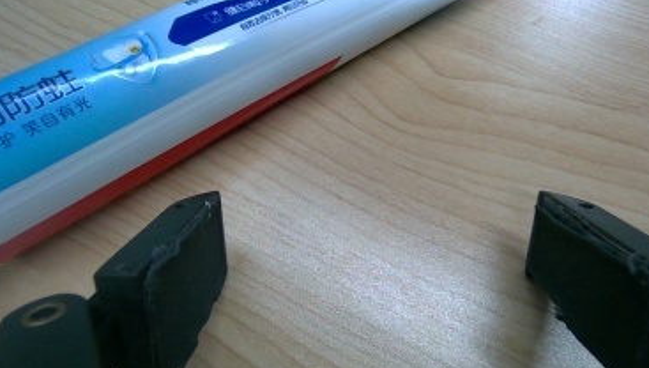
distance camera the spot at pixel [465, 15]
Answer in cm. It's 15.1 centimeters away.
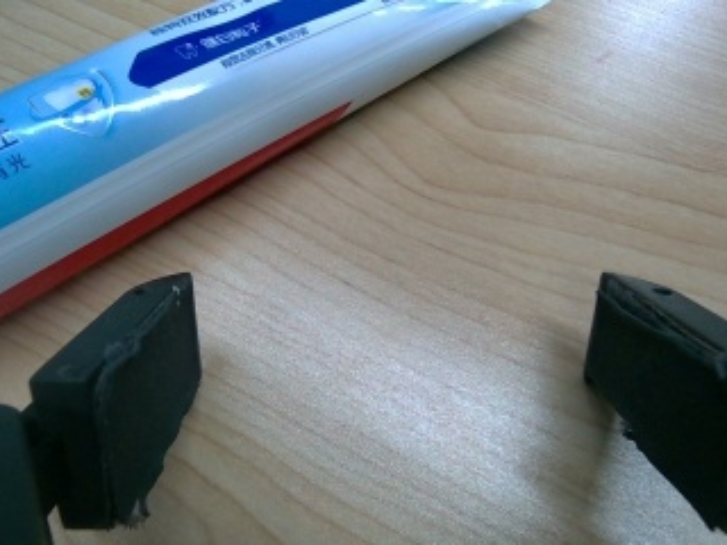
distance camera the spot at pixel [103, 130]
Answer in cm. It's 9.5 centimeters away.
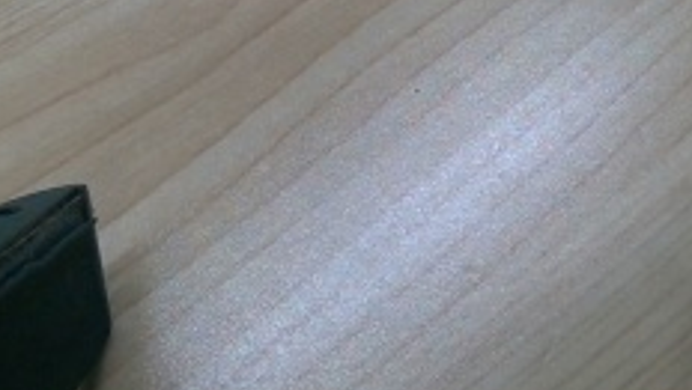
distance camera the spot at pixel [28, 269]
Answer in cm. It's 7.0 centimeters away.
